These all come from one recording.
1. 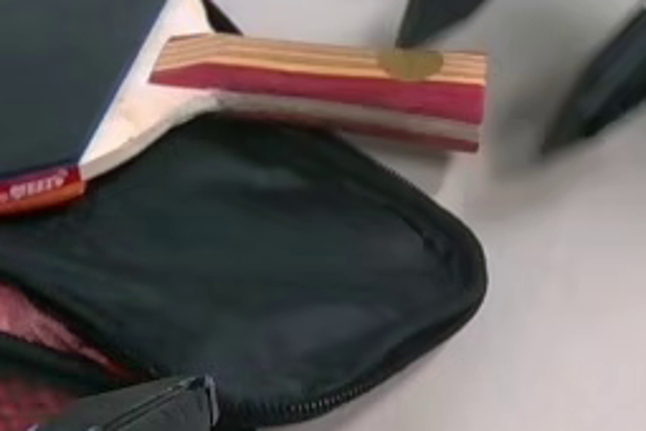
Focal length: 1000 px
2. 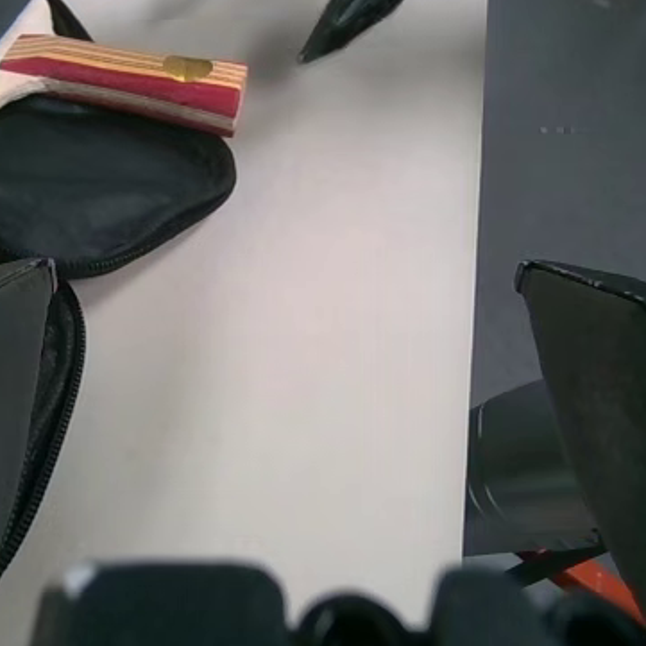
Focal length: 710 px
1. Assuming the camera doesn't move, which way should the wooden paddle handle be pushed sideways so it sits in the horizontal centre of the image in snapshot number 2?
right
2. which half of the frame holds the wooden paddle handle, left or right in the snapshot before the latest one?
right
